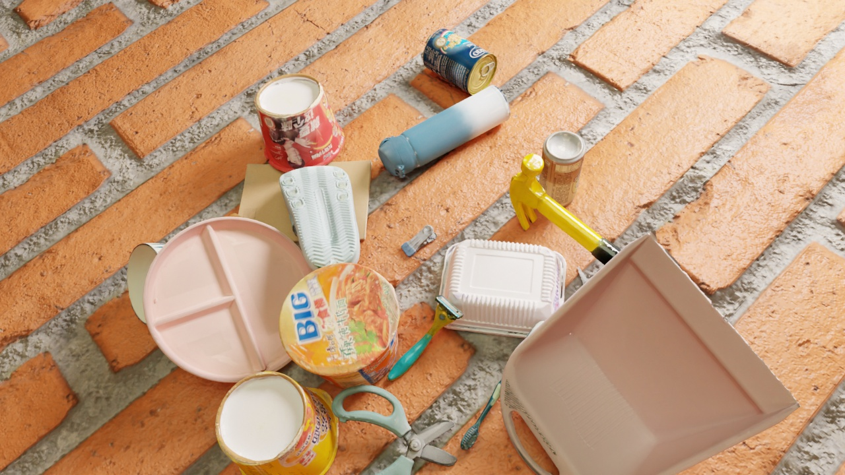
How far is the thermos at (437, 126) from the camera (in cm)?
97.5
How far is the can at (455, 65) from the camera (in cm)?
104.5
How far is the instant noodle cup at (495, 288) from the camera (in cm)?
83.2
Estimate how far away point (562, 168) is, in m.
0.852
